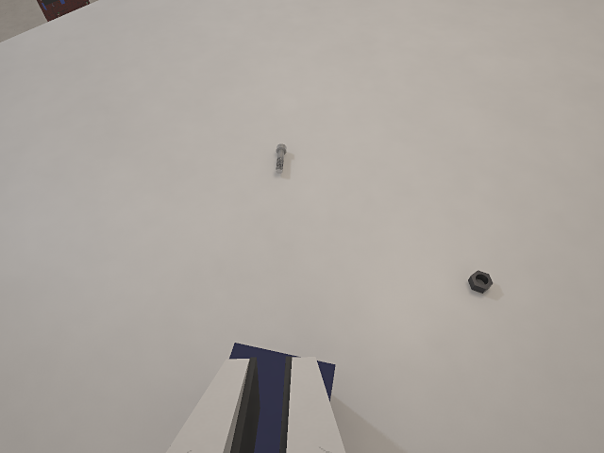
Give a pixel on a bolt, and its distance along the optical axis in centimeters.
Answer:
(280, 157), 34.5 centimeters

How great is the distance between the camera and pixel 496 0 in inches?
21.38

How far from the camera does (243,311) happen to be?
0.263 m

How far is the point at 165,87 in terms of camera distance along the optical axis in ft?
1.406

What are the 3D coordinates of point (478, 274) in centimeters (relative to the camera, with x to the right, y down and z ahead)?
(12.1, 3.3, 26.9)

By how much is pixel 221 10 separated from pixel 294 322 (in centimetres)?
47.1

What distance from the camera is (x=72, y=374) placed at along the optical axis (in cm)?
24.0

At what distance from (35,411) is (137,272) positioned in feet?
0.328

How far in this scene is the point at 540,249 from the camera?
0.289m

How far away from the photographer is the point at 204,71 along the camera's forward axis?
44.7 centimetres

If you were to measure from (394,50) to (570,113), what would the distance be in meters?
0.200

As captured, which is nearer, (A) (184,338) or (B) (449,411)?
(B) (449,411)

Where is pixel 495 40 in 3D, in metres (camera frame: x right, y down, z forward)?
(0.237, -0.228, 0.477)

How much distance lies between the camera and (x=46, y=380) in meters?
0.238

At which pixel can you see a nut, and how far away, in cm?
(482, 277), 27.1 cm

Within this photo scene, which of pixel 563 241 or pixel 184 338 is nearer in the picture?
pixel 184 338

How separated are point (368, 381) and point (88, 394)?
0.548ft

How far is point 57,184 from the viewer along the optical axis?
0.340m

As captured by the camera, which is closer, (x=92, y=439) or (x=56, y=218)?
(x=92, y=439)
